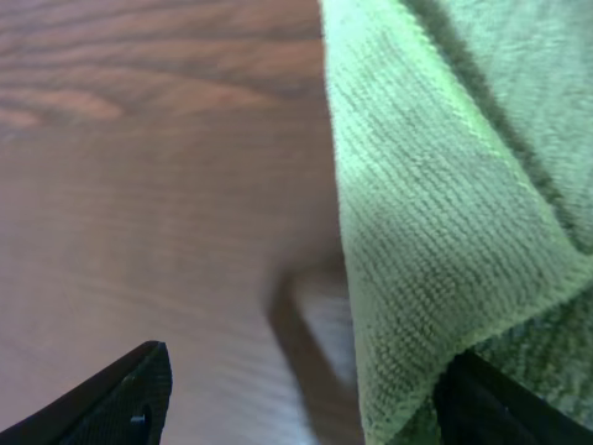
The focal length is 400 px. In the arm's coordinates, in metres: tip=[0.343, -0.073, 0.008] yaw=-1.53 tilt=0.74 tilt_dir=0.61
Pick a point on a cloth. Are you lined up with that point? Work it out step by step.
Cloth: pixel (512, 100)
Spot straight below the gripper: (327, 353)
Offset right in the image ~ 0.050 m
Offset up in the image ~ 0.063 m
Image right, in the arm's axes = (cos(yaw), sin(yaw)) = (cos(-1.53), sin(-1.53)) = (0.041, -0.999)
Image up, in the arm's axes = (-sin(yaw), cos(yaw)) = (0.999, 0.041)
Move = offset right * image right + offset up * image up = 0.050 * (0.041, -0.999) + 0.063 * (0.999, 0.041) = (0.065, -0.047) m
Target = tip + move = (0.343, -0.073) + (0.065, -0.047) = (0.408, -0.120) m
Distance to move = sqrt(0.065**2 + (-0.047)**2) = 0.080 m
Lined up (within 0.02 m)? 0.080 >= 0.02, so no
